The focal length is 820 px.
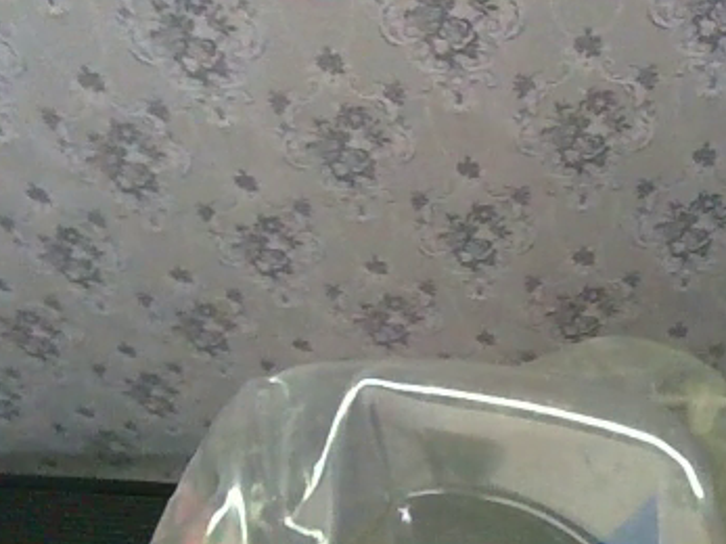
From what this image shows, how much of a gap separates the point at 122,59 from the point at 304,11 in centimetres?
9.1

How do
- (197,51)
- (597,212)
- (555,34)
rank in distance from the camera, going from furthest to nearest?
(597,212) → (197,51) → (555,34)

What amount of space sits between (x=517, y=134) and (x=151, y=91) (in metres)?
0.176

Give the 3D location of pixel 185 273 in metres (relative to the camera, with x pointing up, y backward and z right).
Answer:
(-0.001, -0.488, -0.102)

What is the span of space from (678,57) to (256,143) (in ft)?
0.673

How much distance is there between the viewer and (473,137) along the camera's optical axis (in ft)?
1.301

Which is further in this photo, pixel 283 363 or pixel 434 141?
pixel 283 363

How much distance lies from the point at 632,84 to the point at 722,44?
4.2 cm

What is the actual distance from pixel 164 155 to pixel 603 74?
0.725 feet

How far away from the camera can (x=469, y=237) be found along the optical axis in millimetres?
442

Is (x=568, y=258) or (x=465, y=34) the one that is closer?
(x=465, y=34)

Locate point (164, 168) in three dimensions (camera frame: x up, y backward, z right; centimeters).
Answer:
(5.3, -43.5, -10.1)

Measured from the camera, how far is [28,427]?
623 millimetres

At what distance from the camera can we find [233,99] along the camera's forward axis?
0.399 m

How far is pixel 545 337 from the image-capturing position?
0.492 m

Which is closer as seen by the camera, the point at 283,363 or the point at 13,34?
the point at 13,34

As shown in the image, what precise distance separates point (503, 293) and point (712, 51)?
17.9 cm

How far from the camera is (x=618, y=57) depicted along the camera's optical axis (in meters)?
0.357

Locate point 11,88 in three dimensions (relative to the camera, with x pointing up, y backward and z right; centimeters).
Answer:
(8.8, -41.1, -16.7)

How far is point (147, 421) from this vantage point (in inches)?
23.64

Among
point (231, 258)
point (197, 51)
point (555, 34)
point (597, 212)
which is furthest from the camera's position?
point (231, 258)

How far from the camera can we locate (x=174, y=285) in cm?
49.7

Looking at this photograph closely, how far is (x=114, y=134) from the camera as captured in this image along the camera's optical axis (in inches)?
16.69
